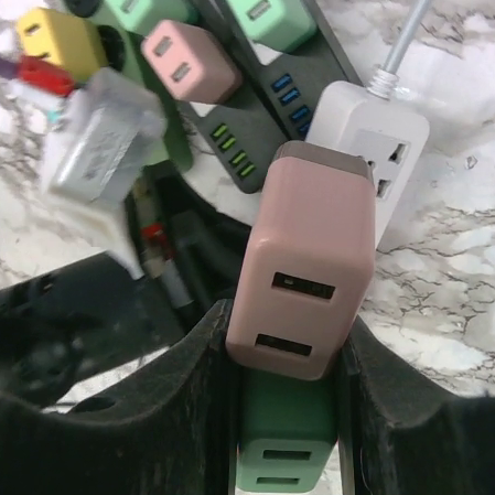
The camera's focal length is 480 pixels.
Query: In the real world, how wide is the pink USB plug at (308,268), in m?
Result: 0.025 meters.
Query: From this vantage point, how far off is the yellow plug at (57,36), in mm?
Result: 293 millimeters.
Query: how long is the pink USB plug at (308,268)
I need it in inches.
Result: 2.1 inches.
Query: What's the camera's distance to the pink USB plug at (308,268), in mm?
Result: 95 millimeters.
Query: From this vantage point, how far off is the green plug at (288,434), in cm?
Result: 11.4 centimeters.
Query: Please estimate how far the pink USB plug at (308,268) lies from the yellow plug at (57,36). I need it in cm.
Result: 28.5 centimeters.
